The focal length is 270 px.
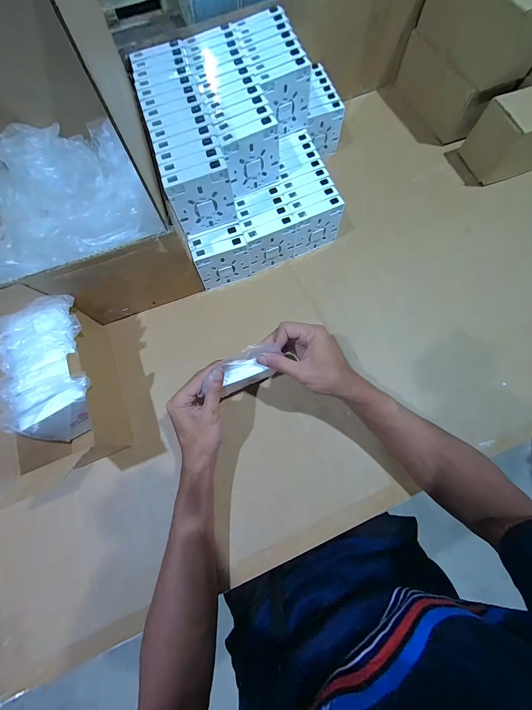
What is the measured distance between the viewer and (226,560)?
36.0 centimetres

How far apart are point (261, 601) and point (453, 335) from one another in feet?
1.588

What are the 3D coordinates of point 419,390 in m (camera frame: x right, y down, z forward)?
(0.246, 0.057, 0.434)

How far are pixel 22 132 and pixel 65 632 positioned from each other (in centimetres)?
70.4

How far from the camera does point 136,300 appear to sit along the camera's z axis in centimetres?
45.5

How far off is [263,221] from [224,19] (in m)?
0.325

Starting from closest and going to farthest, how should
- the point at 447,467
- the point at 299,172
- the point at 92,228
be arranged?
1. the point at 447,467
2. the point at 92,228
3. the point at 299,172

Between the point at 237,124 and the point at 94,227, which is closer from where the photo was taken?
the point at 237,124

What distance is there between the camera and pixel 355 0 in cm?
49.2

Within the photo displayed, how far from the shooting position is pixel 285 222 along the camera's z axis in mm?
429

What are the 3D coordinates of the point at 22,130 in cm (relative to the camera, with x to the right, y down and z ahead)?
(-37.3, -34.3, 41.6)

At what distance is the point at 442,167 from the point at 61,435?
826 millimetres

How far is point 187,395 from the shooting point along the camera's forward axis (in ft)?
1.116

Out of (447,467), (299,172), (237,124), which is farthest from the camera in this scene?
(299,172)

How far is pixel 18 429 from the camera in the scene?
331 mm

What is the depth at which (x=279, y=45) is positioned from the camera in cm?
41.4

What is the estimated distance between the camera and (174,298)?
0.481 meters

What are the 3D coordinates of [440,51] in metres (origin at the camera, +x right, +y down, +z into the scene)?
(0.324, -0.564, 0.505)

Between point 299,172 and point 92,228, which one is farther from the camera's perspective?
point 299,172

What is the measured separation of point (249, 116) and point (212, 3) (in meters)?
2.467

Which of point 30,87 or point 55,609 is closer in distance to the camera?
point 55,609

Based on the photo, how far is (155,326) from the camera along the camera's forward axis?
474mm

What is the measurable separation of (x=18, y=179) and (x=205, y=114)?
30.4cm
